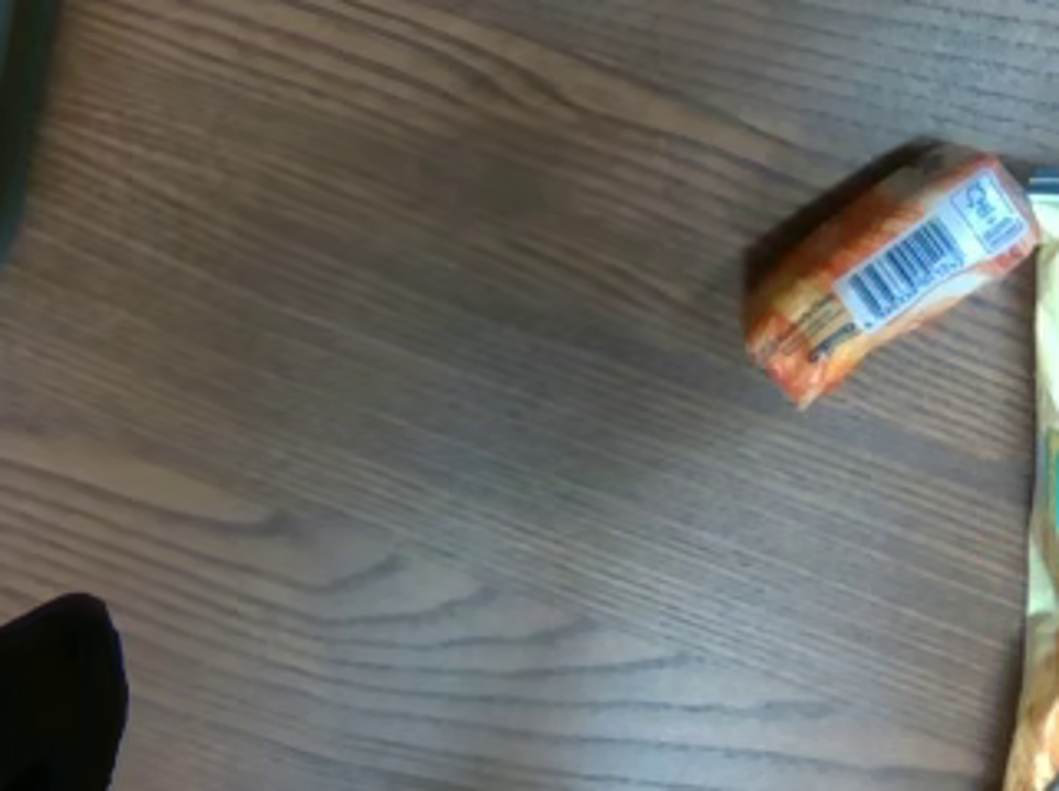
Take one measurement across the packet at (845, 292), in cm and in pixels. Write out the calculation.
Actual span ≈ 7.3 cm
Edge pixels: (754, 354), (1012, 182)
Apparent span = √((1012 − 754)² + (354 − 182)²) = 310 px
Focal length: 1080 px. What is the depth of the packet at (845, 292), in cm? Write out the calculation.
Distance = focal length × actual span / apparent span = 1080 × 7.3 / 310 = 25.4 cm
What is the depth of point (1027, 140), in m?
0.296
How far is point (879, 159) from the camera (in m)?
0.300
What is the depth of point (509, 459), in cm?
32.5
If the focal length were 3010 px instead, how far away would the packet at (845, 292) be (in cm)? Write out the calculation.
Distance = focal length × actual span / apparent span = 3010 × 7.3 / 310 = 70.9 cm
